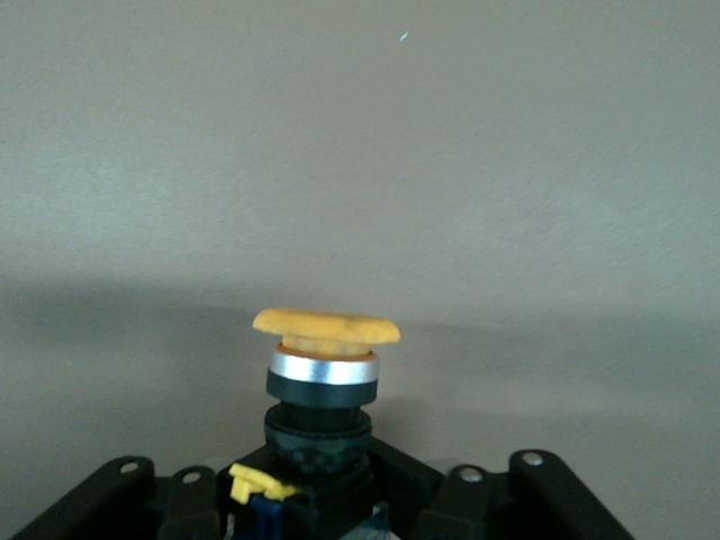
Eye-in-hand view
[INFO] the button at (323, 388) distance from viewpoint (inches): 4
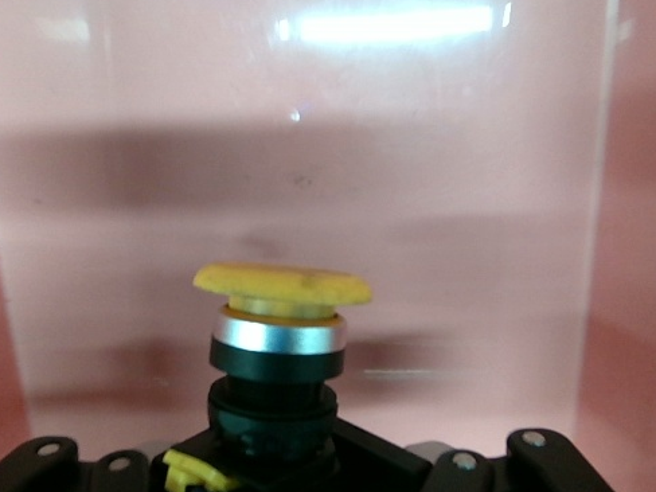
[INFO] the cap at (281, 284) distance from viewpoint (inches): 5
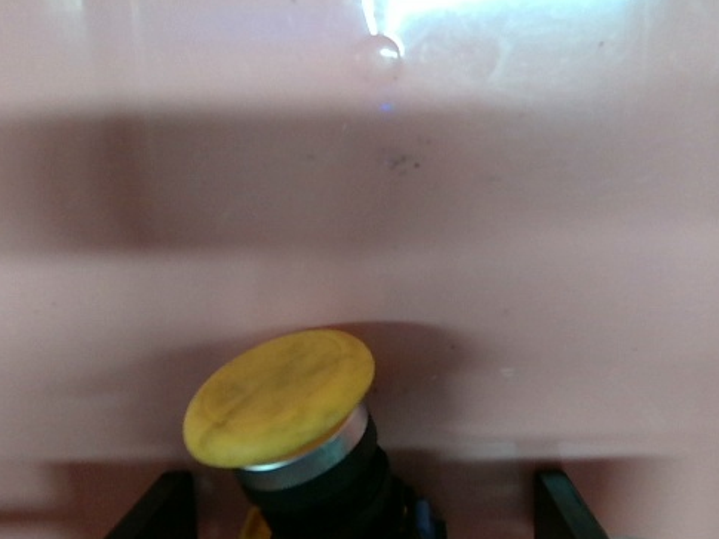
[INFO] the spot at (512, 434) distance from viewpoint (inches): 5
